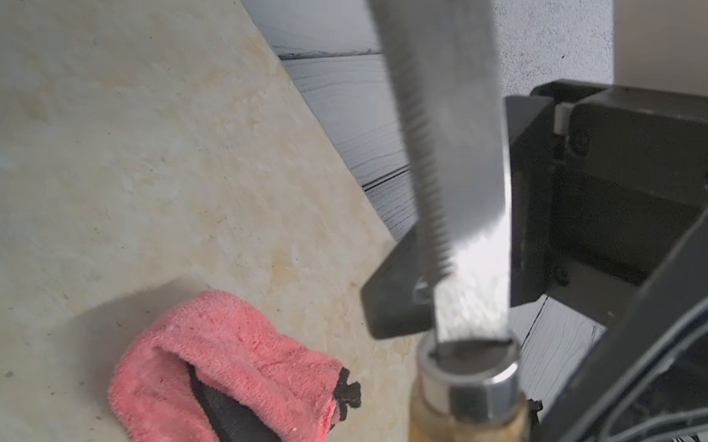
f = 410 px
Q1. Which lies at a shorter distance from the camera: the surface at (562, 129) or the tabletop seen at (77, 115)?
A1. The surface at (562, 129).

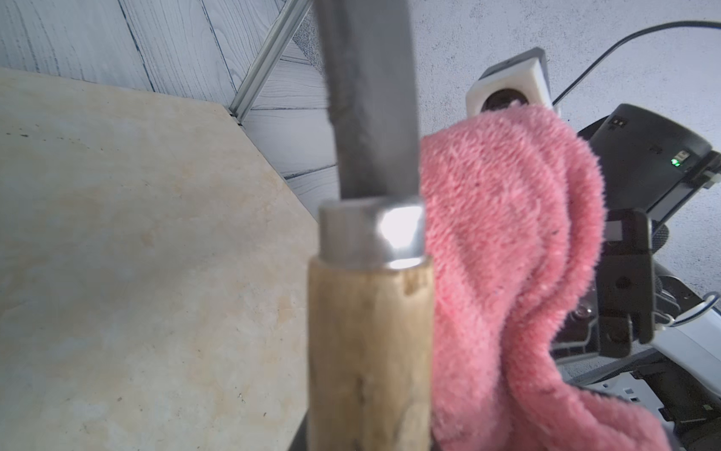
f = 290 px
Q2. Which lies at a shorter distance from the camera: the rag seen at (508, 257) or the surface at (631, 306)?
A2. The rag seen at (508, 257).

